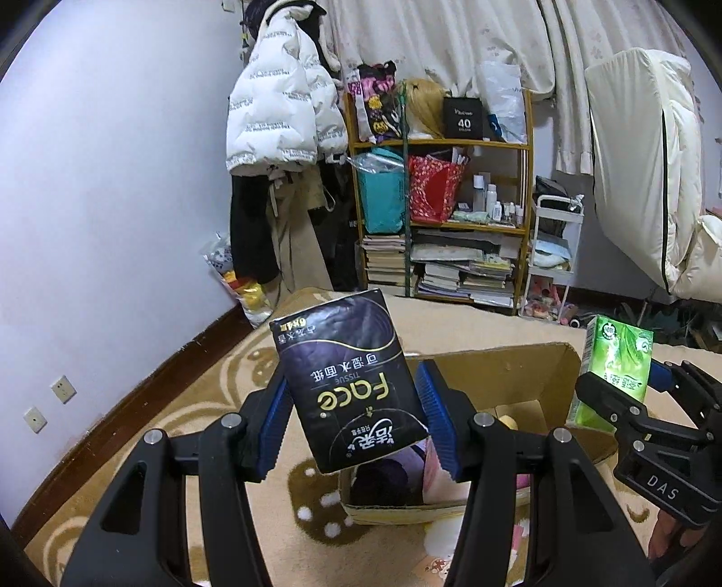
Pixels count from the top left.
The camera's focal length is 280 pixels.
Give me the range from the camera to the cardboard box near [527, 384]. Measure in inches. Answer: The cardboard box near [527, 384] is at a depth of 10.9 inches.
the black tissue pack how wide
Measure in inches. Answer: Measured across, the black tissue pack comes to 1.7 inches.
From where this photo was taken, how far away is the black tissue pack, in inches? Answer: In this image, the depth of the black tissue pack is roughly 3.8 inches.
